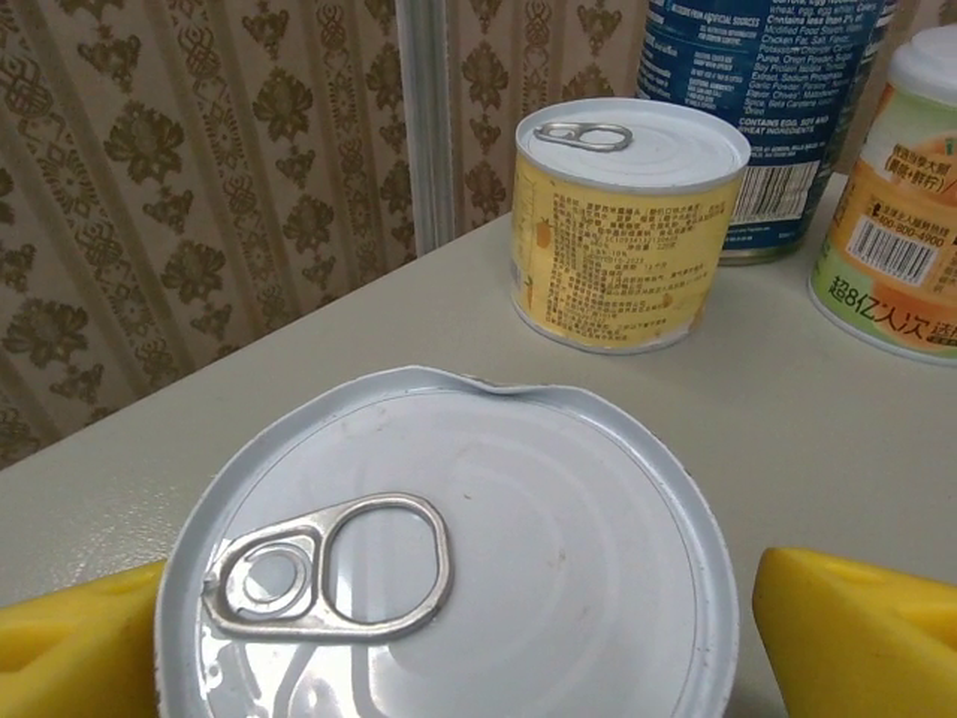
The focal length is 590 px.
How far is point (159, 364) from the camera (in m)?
0.625
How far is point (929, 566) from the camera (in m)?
0.141
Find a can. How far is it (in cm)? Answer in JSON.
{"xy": [625, 183], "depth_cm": 16.5}
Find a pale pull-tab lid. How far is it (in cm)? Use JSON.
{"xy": [287, 609], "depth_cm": 7.3}
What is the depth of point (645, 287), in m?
0.186
